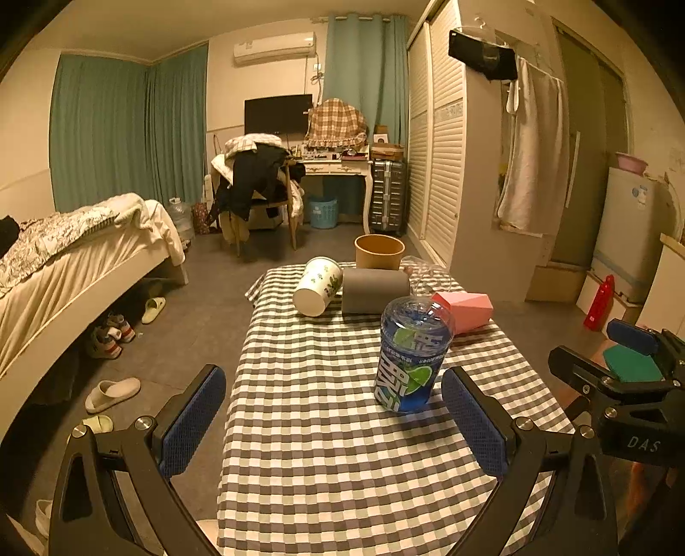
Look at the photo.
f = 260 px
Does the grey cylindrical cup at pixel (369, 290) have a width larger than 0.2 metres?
no
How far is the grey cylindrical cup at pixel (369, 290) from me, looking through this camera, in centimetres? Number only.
38.1
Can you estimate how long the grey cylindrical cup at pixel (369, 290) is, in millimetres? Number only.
100
